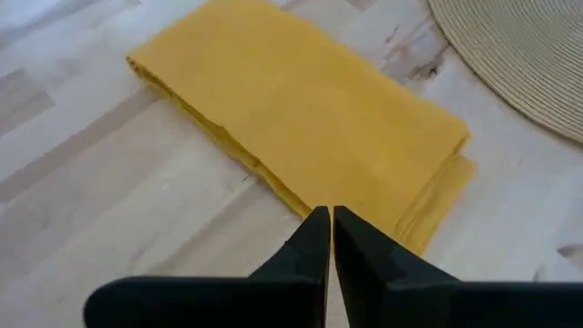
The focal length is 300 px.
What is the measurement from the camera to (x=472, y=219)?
0.698ft

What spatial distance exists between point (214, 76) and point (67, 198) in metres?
0.13

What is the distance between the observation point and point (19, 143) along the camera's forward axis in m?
0.20

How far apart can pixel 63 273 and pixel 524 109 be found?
35.9 centimetres

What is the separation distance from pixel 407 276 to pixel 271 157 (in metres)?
0.15

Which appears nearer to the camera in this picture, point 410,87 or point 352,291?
point 352,291

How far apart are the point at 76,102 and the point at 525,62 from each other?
1.248ft

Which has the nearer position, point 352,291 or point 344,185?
point 352,291

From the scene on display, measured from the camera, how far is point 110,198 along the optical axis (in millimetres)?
191

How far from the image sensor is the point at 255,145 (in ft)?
0.66

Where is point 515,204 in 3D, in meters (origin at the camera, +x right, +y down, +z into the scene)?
(0.167, 0.028, 0.221)

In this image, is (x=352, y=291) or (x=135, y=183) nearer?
(x=352, y=291)

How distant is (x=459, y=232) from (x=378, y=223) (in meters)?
0.07

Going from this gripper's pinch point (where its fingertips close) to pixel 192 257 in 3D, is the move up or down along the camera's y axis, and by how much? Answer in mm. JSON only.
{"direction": "down", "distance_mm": 37}

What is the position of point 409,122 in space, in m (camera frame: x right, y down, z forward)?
(0.084, -0.032, 0.214)

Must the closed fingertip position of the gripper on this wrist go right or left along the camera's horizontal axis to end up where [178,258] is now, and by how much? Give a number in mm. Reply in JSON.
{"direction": "left", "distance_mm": 82}

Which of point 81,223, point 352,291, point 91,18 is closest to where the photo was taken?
point 352,291

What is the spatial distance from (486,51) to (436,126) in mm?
125

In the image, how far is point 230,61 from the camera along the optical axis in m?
0.23

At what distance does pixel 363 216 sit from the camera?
0.19m

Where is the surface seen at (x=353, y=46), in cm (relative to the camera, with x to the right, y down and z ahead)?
(5.3, -10.6, 26.0)

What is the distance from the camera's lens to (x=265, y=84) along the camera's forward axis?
0.732ft

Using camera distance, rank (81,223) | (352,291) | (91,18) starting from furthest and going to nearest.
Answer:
(91,18) > (81,223) > (352,291)

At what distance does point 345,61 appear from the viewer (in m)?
0.23

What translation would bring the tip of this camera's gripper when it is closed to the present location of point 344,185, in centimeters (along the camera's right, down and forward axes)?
(2.4, -0.7, 8.7)

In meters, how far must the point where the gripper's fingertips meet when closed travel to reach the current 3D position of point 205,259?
0.11

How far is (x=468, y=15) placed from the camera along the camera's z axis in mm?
287
